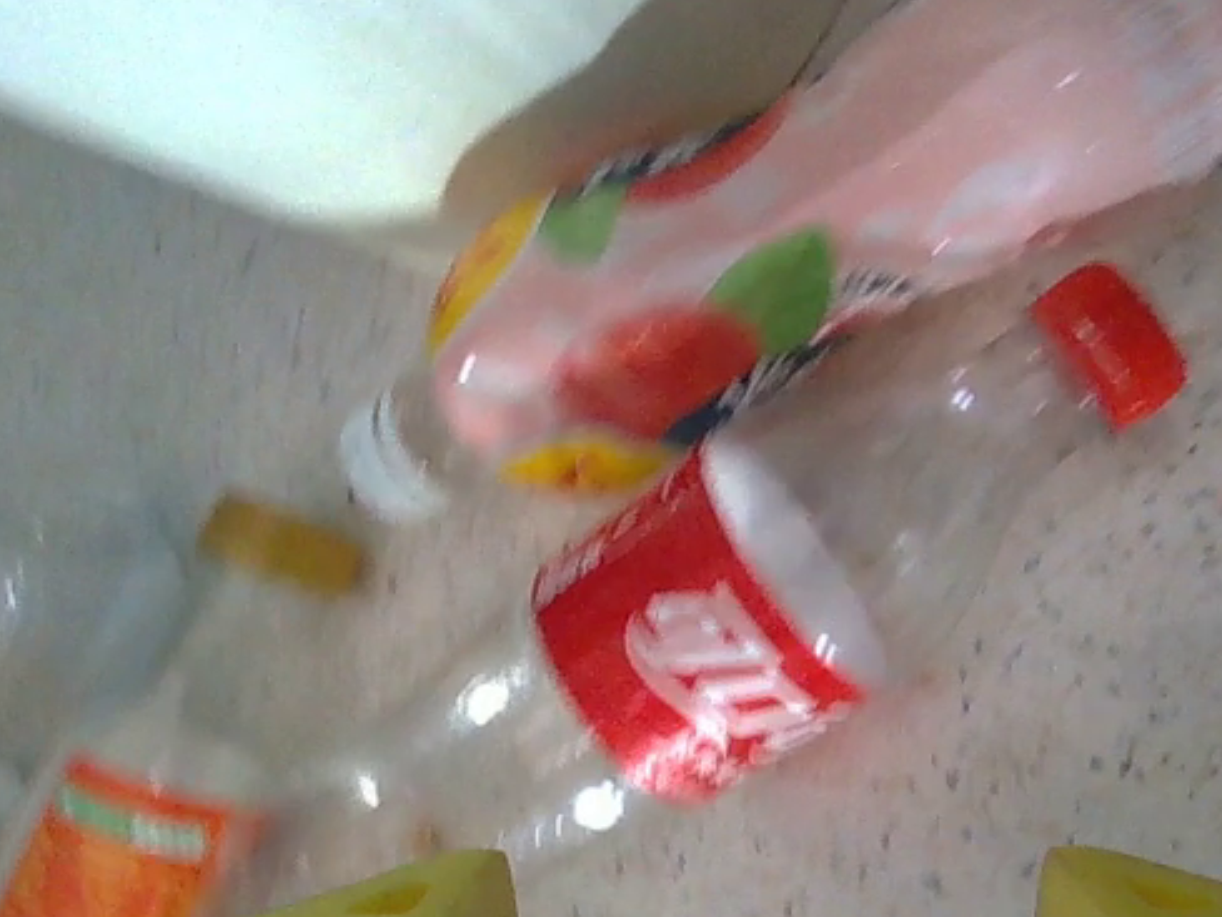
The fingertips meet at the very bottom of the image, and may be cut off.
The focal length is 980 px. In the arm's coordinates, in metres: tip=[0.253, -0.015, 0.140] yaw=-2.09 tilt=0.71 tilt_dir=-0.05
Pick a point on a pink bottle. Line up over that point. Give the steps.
Pink bottle: at (957, 149)
Going straight down, the gripper lands at: (994, 782)
Gap right in the image ≈ 0.009 m (as if seen from straight overhead; perspective puts the point's pixel left of the landing spot)
Gap up in the image ≈ 0.113 m
Image right, in the arm's axes = (cos(yaw), sin(yaw)) = (cos(-2.09), sin(-2.09)) = (-0.496, -0.868)
Image up, in the arm's axes = (-sin(yaw), cos(yaw)) = (0.868, -0.496)
Move = gap right * image right + gap up * image up = 0.009 * (-0.496, -0.868) + 0.113 * (0.868, -0.496) = (0.094, -0.064) m
Goal = tip + move = (0.253, -0.015) + (0.094, -0.064) = (0.347, -0.079) m
Length of the move = sqrt(0.094^2 + (-0.064)^2) = 0.114 m
Lined up already (within 0.02 m)? 0.114 >= 0.02, so no
